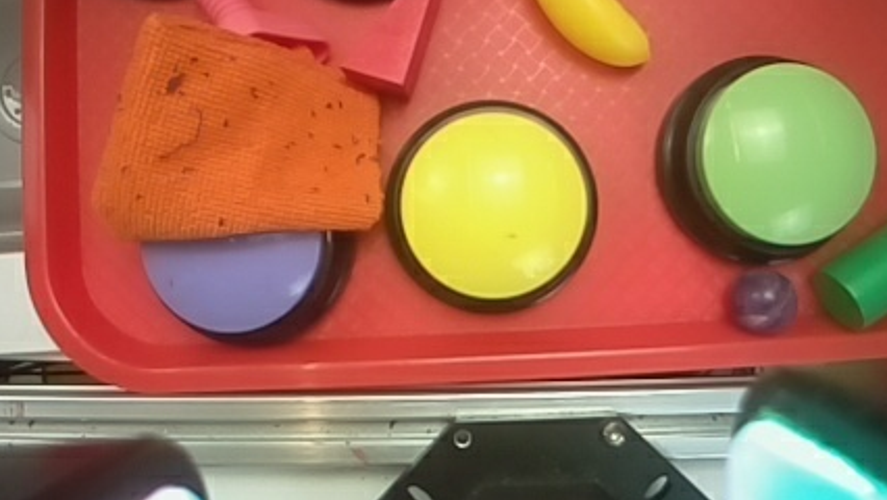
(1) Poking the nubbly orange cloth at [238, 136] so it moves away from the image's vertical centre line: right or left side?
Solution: right
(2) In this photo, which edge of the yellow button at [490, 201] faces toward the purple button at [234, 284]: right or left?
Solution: left
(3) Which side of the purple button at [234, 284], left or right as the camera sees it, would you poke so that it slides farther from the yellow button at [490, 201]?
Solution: right
